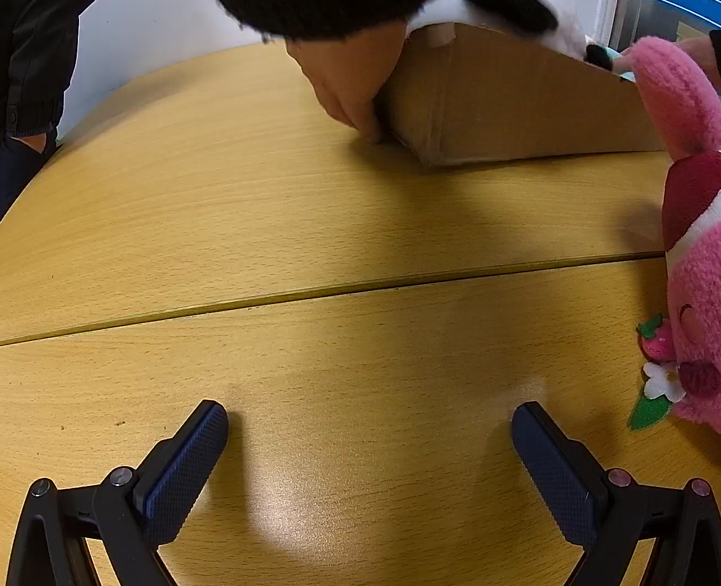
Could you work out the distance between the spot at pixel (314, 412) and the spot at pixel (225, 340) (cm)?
4.7 cm

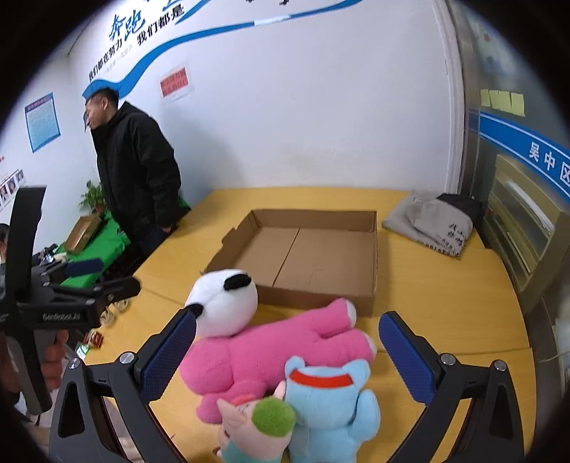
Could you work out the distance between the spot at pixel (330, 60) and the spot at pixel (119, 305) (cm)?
128.0 cm

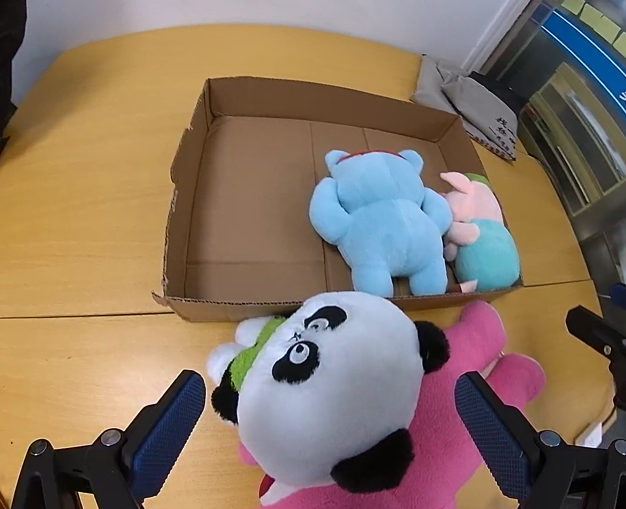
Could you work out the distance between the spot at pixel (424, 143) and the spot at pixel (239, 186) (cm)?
36.2 cm

